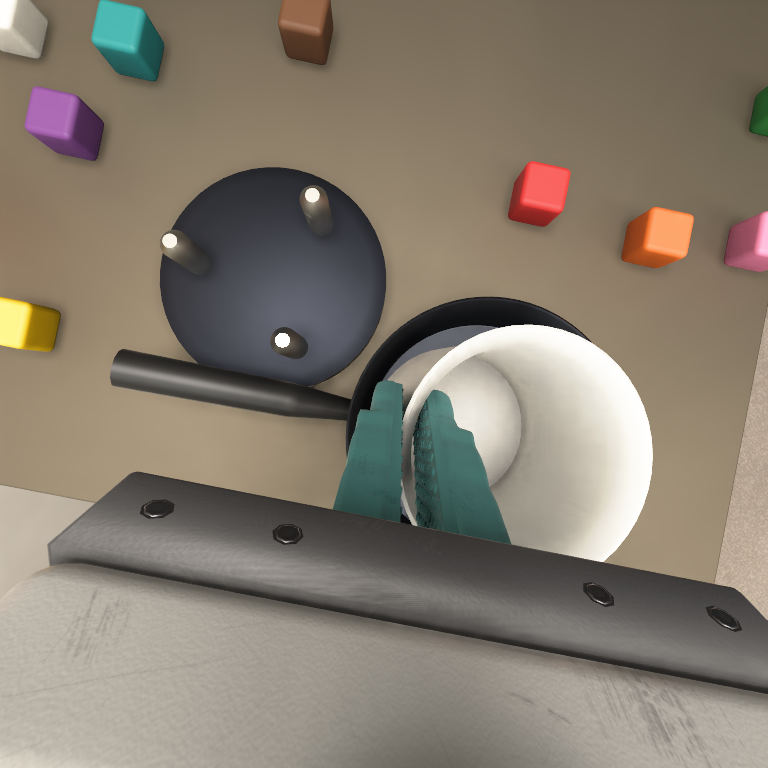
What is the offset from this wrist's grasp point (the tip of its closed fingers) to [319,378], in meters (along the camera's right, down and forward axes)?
(-0.054, -0.015, 0.093)

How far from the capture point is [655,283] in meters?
0.303

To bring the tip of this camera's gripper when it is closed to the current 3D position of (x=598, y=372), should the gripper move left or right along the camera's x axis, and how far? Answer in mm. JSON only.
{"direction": "right", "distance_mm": 74}

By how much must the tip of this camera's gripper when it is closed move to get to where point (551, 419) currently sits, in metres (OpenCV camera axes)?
(0.081, 0.008, 0.044)

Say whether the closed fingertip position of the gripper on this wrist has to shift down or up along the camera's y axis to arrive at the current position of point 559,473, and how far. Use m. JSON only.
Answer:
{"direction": "down", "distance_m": 0.034}

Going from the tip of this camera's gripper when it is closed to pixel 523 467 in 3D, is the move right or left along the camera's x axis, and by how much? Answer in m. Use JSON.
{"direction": "right", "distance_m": 0.074}

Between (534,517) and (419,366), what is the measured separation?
9.2 cm

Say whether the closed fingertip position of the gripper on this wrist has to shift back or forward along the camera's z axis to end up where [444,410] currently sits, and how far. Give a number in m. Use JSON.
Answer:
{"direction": "back", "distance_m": 0.025}

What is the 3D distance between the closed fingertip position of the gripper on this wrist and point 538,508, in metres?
0.087

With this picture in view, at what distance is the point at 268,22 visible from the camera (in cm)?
29.6

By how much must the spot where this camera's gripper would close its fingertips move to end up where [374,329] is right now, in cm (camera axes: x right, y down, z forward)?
(-1.7, -4.8, 9.5)

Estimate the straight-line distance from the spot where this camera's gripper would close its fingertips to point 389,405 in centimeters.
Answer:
3.4

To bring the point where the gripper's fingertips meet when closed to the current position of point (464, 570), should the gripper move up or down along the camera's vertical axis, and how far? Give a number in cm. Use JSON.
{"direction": "down", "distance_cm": 1.8}

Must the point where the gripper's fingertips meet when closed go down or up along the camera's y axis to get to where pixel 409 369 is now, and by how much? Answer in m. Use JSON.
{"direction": "up", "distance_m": 0.020}

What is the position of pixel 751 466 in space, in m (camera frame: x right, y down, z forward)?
(0.986, 0.221, 1.124)

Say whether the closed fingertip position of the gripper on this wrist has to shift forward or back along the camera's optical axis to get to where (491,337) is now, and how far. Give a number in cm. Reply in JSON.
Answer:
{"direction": "back", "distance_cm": 3.0}

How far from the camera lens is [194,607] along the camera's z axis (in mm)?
50

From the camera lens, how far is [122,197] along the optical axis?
292 millimetres

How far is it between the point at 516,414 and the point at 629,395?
112mm

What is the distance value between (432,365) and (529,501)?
0.317ft
